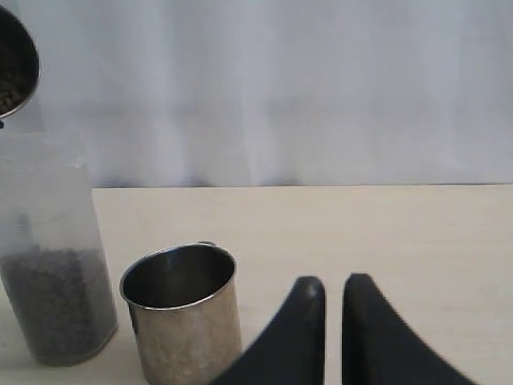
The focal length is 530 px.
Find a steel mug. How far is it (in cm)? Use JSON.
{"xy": [179, 289], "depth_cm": 44.9}
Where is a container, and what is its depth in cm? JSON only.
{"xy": [32, 205], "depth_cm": 36.6}
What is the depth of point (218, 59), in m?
0.673
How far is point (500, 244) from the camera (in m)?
0.593
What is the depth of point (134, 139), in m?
0.734
